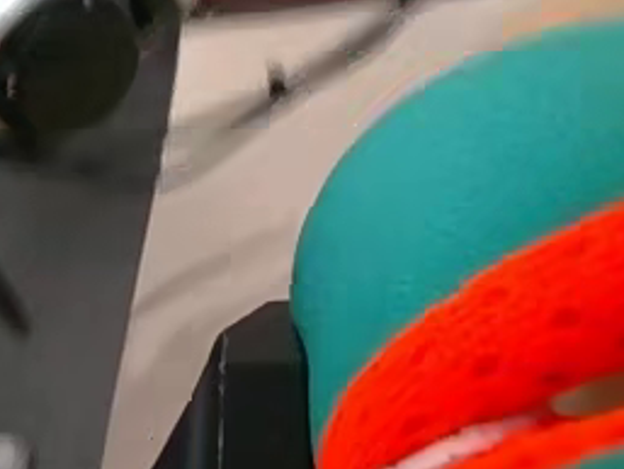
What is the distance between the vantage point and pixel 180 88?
0.609 metres

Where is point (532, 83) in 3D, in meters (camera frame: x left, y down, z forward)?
(-0.016, -0.011, 0.070)

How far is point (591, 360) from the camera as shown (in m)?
0.064

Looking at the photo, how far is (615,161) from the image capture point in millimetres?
64

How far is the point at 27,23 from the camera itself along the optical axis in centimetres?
30.3

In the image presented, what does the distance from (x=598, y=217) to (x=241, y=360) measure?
1.10 inches

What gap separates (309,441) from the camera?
0.066 m

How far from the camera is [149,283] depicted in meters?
0.461

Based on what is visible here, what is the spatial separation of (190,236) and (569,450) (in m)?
0.435

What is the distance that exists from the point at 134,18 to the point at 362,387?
296mm

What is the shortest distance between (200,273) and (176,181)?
0.082m

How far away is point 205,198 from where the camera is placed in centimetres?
51.3

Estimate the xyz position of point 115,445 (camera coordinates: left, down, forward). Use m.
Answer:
(0.077, 0.082, 0.368)

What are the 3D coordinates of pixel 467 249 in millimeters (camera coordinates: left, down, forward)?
(-10, 1, 64)

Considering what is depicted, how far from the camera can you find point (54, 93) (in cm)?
32.2

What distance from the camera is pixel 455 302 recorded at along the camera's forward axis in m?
0.062
